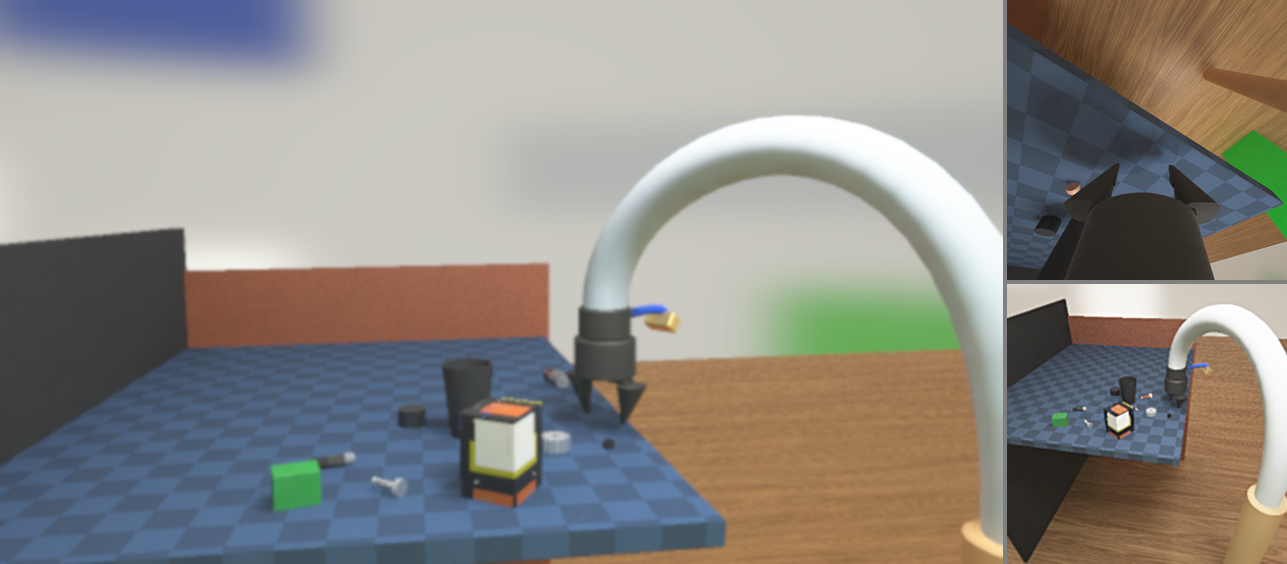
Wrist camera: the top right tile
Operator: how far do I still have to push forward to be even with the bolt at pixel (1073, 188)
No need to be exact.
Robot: about 6 mm
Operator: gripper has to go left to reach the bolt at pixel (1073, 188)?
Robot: yep
